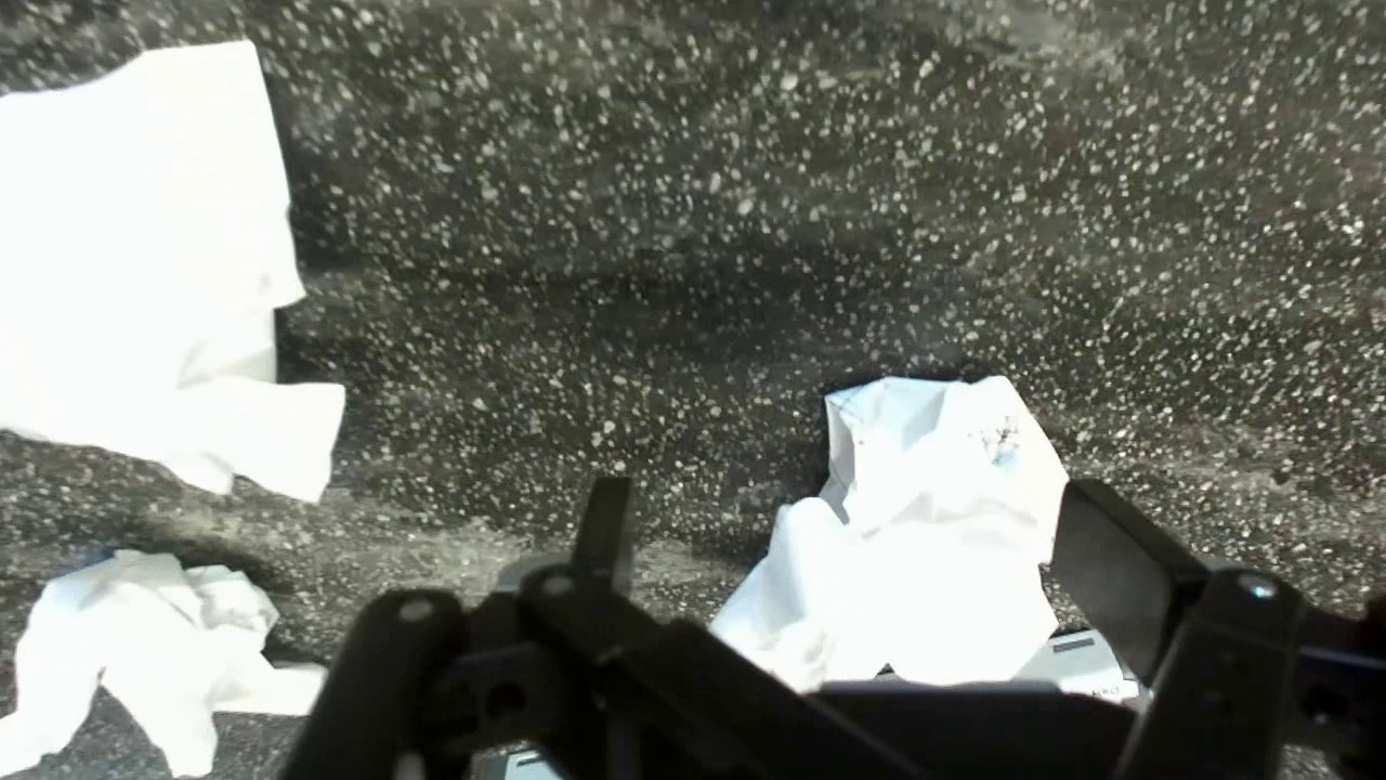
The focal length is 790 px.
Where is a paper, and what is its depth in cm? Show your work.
Location: (146, 242)
Edges: (172, 49), (172, 469)
Span in the image = 469 - 49 = 420 px
True span ≈ 10.2 cm
Depth = focal length · true span / span in the image = 790 · 10.2 / 420 = 19.2 cm
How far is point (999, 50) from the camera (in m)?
0.18
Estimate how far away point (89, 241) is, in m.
0.18
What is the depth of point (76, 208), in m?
0.18
